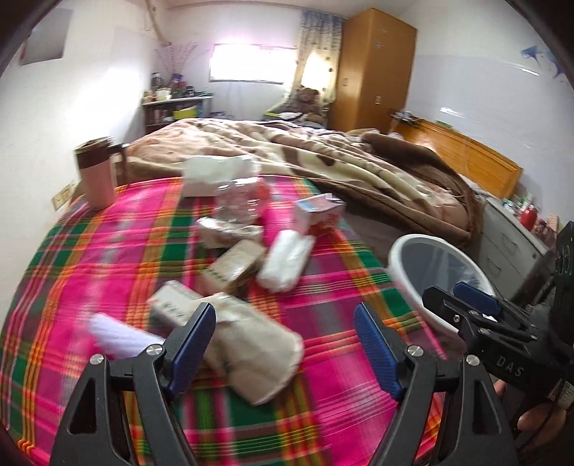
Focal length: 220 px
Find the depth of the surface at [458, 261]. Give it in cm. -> about 35.5 centimetres
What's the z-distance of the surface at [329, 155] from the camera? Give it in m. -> about 0.826 metres
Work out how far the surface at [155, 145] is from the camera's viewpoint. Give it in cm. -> about 69.6 centimetres
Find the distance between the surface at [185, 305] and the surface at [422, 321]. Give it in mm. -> about 266 millimetres
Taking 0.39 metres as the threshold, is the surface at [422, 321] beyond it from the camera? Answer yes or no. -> no
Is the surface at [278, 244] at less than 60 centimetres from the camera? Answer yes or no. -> yes
